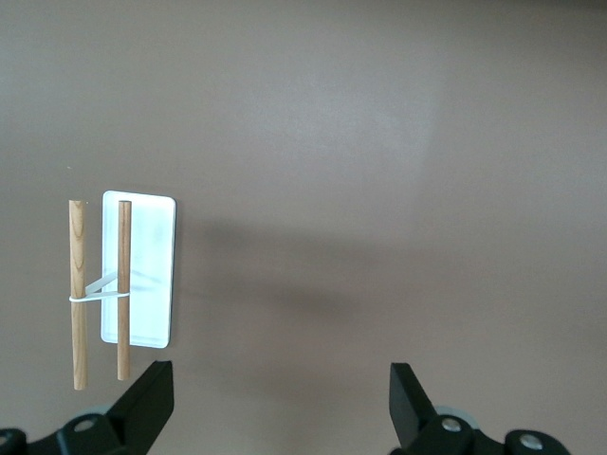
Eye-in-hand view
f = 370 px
As far as I can tell, the rack located at (137, 270) is 0.557 m from the camera.
Weighing point (341, 20) against point (140, 440) for camera distance, the nearer is point (140, 440).
From the lens, point (495, 48) is about 0.506 m away.
As far as I can tell, point (360, 287) is 0.563 m from the camera.
The estimated depth of point (199, 336) from the camera is 0.580 m.
Point (212, 408) sits 0.601 m from the camera.
